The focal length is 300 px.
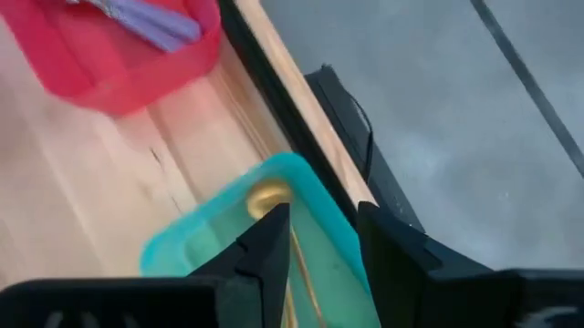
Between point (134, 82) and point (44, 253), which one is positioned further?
point (44, 253)

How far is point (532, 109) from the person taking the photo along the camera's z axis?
1.344 m

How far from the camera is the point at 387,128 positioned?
3.985 ft

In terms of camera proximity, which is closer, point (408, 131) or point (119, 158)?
point (119, 158)

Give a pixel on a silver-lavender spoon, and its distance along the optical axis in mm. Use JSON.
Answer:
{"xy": [137, 18], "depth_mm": 258}

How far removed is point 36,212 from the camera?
235 millimetres

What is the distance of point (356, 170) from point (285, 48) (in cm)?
13.4

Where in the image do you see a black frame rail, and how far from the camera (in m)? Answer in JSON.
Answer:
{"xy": [275, 100], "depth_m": 0.273}

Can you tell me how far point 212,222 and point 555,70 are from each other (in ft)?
5.934

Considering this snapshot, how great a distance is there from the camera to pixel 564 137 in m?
1.348

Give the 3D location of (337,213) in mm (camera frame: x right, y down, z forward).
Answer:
(30, 37, 224)

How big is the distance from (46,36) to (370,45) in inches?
48.33

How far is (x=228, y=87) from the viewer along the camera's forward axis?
0.274 meters

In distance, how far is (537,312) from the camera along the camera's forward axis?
36mm

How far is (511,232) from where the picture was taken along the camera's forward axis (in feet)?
4.033

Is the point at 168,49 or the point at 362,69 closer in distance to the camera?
the point at 168,49

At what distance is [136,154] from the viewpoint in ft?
0.832

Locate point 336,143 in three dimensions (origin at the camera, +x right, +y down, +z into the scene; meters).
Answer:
(0.036, -0.020, 0.279)

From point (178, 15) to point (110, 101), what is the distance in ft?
0.351

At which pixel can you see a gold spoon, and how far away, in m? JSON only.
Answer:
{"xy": [268, 197], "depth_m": 0.237}
